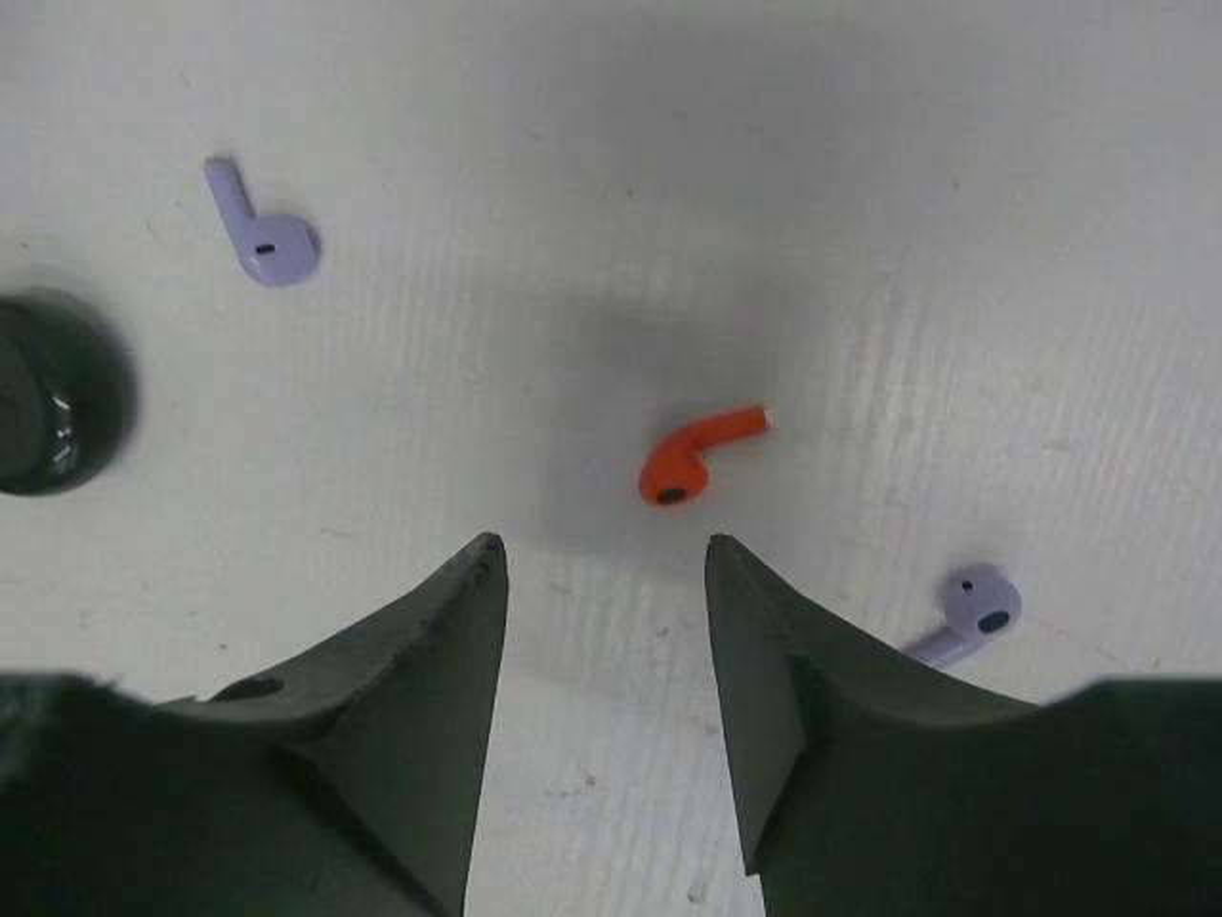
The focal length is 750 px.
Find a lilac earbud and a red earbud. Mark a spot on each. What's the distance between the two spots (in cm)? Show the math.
Lilac earbud: at (264, 234), depth ≈ 16.4 cm
Red earbud: at (694, 459), depth ≈ 16.4 cm
Offset in the image plane ≈ 10.8 cm
Depth offset = 16.4 - 16.4 = 0.0 cm
Distance = √(offset in the image plane² + depth offset²) = √(10.8² + 0.0²) = 10.8 cm
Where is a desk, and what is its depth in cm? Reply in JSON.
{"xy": [571, 151], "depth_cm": 15.7}
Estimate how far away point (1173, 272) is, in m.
0.14
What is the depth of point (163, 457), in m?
0.19
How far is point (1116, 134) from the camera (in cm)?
14.1
